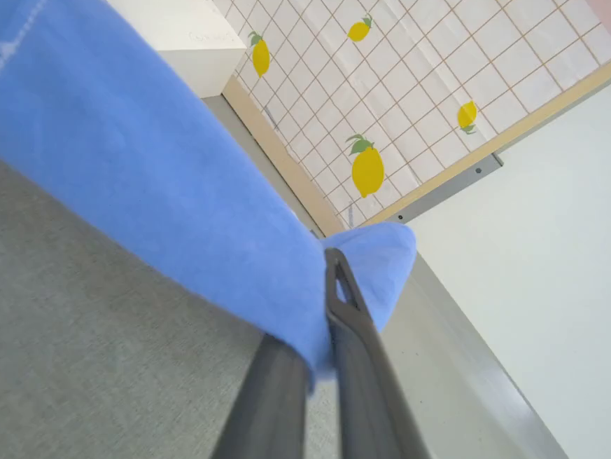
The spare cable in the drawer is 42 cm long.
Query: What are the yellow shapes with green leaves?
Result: Printed lemons
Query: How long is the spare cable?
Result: The spare cable is 42 cm long.
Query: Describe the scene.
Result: A dark gripper holds a piece of blue fabric above a grey surface. Behind it is a white panel with a grid pattern and yellow lemons, edged with a tan strip. A plain white surface is on the right, and a white box-like object is at the upper left.
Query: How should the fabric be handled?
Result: Keep a gentle but firm grip on it and move slowly so it doesn't slip or snag.
Query: dist the point at column 597, row 254 to the point at column 92, row 302 (mm)? Roughly is fine. Leave out the unit.
Result: 850
